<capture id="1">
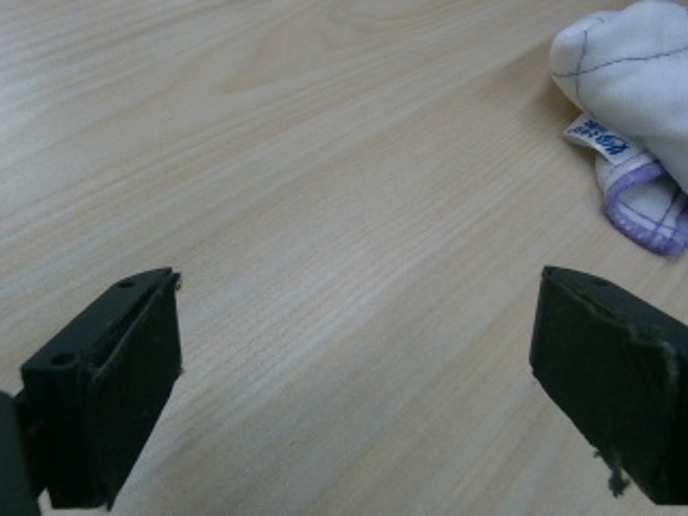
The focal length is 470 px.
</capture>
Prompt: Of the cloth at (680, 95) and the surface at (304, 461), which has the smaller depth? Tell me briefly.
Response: The surface at (304, 461) is closest.

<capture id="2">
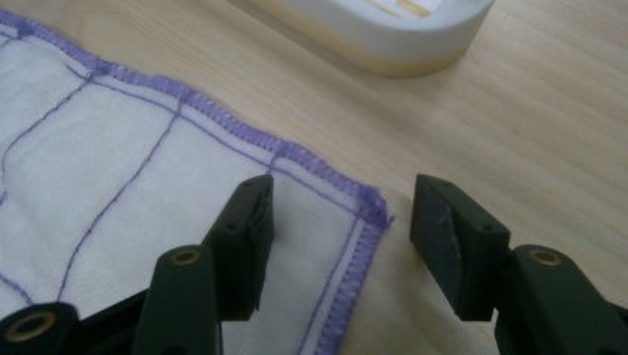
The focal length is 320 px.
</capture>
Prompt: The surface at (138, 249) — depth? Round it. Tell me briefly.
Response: Depth: 11 centimeters.

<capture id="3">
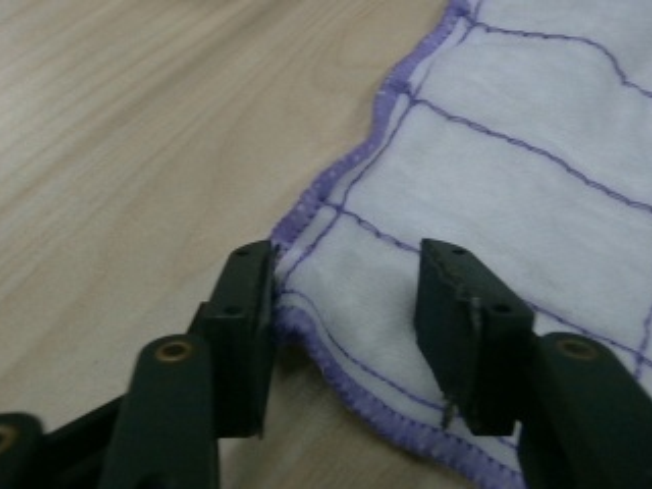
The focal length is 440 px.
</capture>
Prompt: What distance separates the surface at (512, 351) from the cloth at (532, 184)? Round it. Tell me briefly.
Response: That's roughly 8 centimeters.

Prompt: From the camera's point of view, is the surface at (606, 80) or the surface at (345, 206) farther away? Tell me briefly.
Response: Looks like the surface at (606, 80).

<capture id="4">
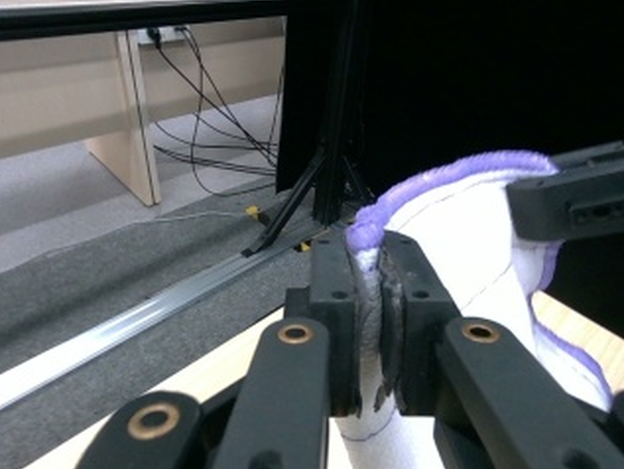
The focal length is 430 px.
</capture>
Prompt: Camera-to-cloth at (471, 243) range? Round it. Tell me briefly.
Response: Approximately 13 centimeters.

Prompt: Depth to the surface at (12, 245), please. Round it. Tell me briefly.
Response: Somewhere near 139 centimeters.

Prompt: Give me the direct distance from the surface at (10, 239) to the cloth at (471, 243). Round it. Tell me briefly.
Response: ~164 centimeters

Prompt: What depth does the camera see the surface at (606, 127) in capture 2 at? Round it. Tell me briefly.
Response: 12 centimeters, roughly.

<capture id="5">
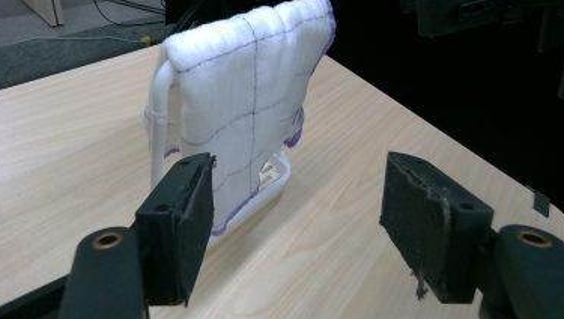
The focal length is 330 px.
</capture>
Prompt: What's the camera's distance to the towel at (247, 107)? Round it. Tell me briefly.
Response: I'd estimate 19 centimeters.

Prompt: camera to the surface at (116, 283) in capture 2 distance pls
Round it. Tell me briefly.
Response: It's about 11 centimeters away.

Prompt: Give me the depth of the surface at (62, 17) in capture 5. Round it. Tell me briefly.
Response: I'd say 139 centimeters.

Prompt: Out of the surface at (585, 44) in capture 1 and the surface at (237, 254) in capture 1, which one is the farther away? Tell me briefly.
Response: The surface at (585, 44) in capture 1, I'd say.

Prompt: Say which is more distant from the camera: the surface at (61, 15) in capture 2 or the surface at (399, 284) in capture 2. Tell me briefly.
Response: I'd go with the surface at (61, 15) in capture 2.

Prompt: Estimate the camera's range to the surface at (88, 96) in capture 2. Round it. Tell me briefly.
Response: That's 14 centimeters.

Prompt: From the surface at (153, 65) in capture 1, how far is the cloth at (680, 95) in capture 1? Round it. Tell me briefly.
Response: About 20 centimeters apart.

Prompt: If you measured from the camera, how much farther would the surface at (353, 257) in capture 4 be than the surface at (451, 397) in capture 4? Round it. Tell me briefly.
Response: The surface at (353, 257) in capture 4 is 4 centimeters farther back.

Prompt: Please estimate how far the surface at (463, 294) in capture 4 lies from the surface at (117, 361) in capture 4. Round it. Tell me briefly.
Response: Somewhere around 117 centimeters.

